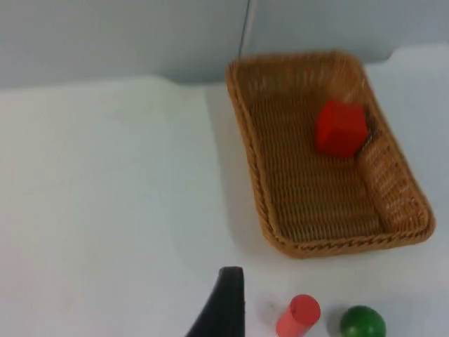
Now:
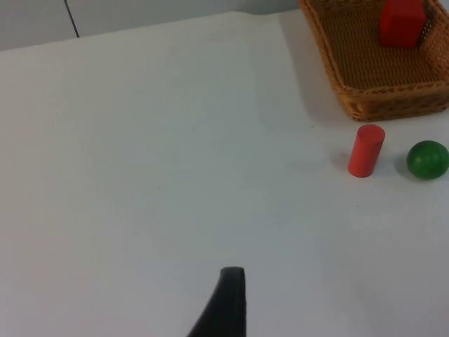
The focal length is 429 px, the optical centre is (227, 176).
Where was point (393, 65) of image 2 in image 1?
[329, 181]
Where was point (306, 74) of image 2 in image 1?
[234, 183]
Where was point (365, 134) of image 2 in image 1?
[299, 313]
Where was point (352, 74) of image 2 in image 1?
[285, 189]
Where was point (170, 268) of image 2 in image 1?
out of view
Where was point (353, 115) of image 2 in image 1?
[284, 252]
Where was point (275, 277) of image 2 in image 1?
out of view
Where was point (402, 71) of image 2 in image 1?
[337, 191]
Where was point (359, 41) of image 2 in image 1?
[294, 143]
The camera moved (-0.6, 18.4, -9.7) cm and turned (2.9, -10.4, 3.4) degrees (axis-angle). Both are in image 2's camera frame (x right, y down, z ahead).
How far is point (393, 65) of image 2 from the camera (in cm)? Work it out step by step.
In image 1: (329, 181)
Lens distortion: small
Without the rotation = (329, 181) rotated by (-2.9, 10.4, -3.4) degrees = (417, 195)
Shift in y = 195 - 65 = 130 px
Pixels from centre = 195 - 176 = 19 px
Depth = (focal length · move down - pixels from centre · move ahead) / shift = (429 · 18.4 - 19 · (-9.7)) / 130 = (7893.6 - (-184.3)) / 130 = 8077.9 / 130 = 62.1 cm
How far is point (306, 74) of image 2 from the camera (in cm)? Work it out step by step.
In image 1: (234, 183)
Lens distortion: small
Without the rotation = (234, 183) rotated by (-2.9, 10.4, -3.4) degrees = (314, 202)
Shift in y = 202 - 74 = 128 px
Pixels from centre = 202 - 176 = 26 px
Depth = (focal length · move down - pixels from centre · move ahead) / shift = (429 · 18.4 - 26 · (-9.7)) / 128 = (7893.6 - (-252.2)) / 128 = 8145.8 / 128 = 63.6 cm
